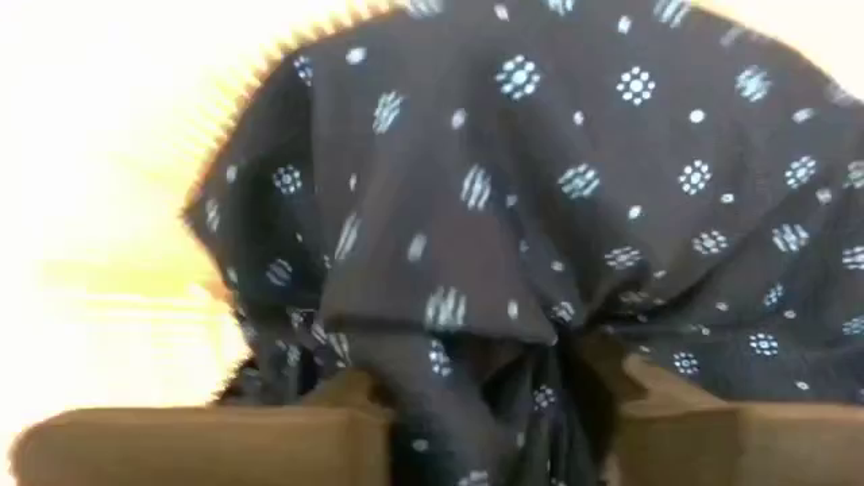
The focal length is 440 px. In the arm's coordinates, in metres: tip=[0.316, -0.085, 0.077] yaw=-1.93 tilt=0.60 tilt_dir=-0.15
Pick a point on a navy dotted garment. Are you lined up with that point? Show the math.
Navy dotted garment: at (540, 177)
Going straight down, the gripper lands at: (479, 320)
Gap right in the image ≈ 0.014 m
Gap up in the image ≈ 0.026 m
Image right, in the arm's axes = (cos(yaw), sin(yaw)) = (cos(-1.93), sin(-1.93)) = (-0.352, -0.936)
Image up, in the arm's axes = (-sin(yaw), cos(yaw)) = (0.936, -0.352)
Move = gap right × image right + gap up × image up = 0.014 × (-0.352, -0.936) + 0.026 × (0.936, -0.352) = (0.019, -0.022) m
Goal = tip + move = (0.316, -0.085) + (0.019, -0.022) = (0.335, -0.107) m
Distance to move = √(0.019² + (-0.022)²) = 0.029 m
Lined up (within 0.02 m)? 0.029 ≥ 0.02, so no
